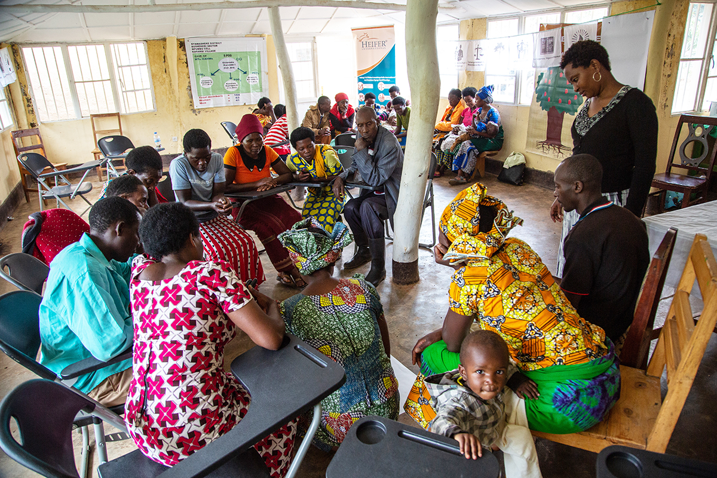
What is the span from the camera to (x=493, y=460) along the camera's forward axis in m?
1.12

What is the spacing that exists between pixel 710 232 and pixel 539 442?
1.38 m

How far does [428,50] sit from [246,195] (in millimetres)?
1767

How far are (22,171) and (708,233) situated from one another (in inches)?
327

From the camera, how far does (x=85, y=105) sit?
28.8ft

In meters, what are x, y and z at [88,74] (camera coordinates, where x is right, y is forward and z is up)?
(-5.21, 8.63, 3.18)

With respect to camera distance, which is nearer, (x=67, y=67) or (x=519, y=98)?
(x=519, y=98)

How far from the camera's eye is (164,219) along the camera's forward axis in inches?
62.6

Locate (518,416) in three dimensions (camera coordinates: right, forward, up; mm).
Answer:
(572, 1595, -632)

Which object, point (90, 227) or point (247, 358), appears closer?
point (247, 358)

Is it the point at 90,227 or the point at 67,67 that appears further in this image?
the point at 67,67

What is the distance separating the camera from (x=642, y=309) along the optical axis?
179 cm

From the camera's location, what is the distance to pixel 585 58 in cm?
253

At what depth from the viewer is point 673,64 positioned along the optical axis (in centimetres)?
481

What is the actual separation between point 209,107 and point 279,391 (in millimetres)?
9428

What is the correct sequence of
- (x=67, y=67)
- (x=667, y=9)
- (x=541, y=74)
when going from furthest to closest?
(x=67, y=67), (x=541, y=74), (x=667, y=9)

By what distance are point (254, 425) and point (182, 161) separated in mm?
2683

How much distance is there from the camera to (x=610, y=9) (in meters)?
5.44

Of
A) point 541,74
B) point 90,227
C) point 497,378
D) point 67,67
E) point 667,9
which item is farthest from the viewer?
point 67,67

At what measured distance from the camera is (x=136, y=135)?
910 centimetres

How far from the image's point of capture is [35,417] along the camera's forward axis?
4.25 ft

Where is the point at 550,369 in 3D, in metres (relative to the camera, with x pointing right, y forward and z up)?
(0.67, 1.56, -0.46)

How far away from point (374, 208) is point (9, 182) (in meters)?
5.92
